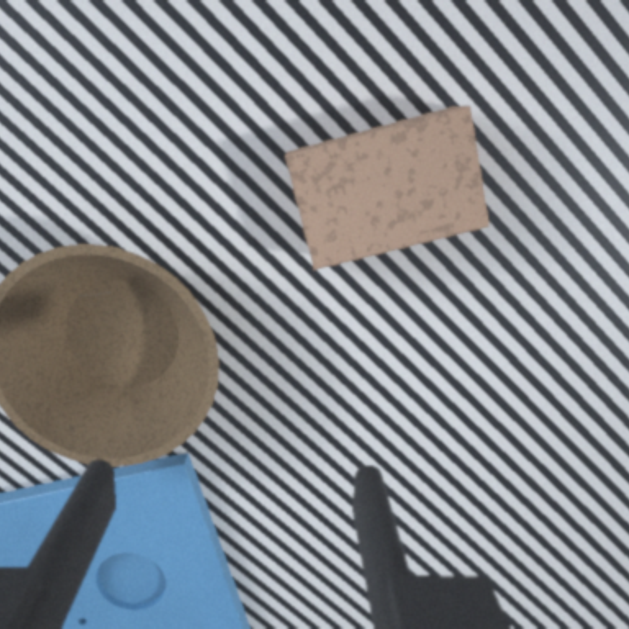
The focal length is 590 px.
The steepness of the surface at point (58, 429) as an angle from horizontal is 64°.
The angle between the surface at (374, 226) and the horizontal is 0°.
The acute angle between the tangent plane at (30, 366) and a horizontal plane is 59°.
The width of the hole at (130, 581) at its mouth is 4 cm.
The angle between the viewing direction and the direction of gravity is 18°.
